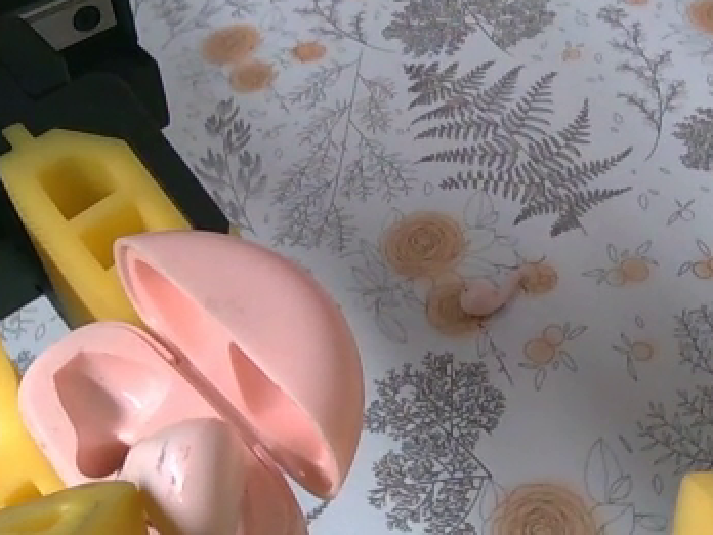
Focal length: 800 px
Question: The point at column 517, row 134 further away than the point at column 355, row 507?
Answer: Yep

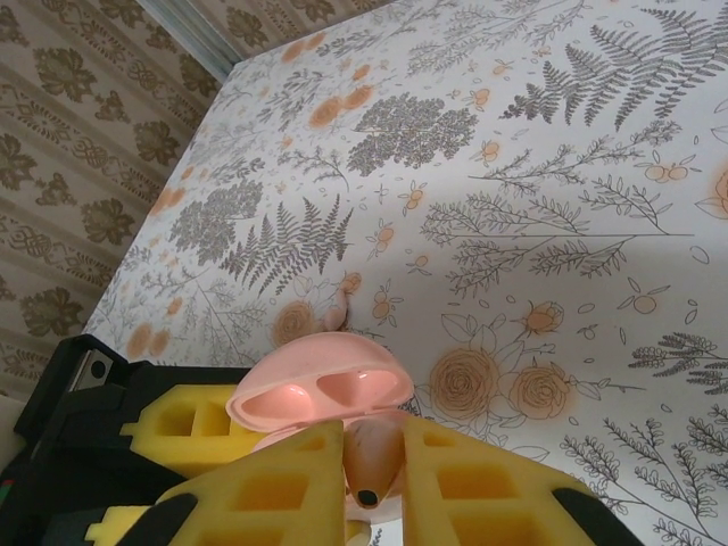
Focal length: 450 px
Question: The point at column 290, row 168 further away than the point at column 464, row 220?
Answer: Yep

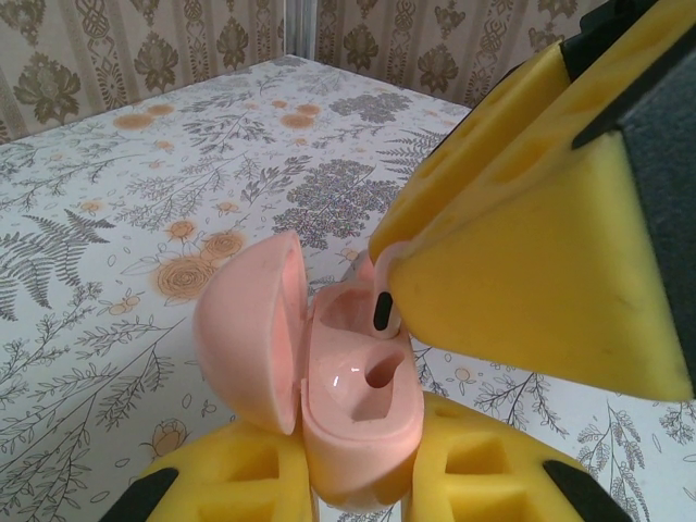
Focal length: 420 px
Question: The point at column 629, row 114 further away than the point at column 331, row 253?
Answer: Nope

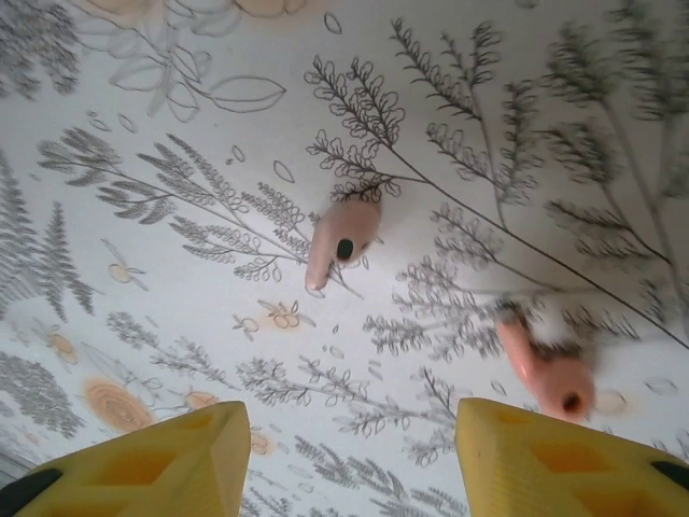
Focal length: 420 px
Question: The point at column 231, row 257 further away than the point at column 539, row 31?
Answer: Yep

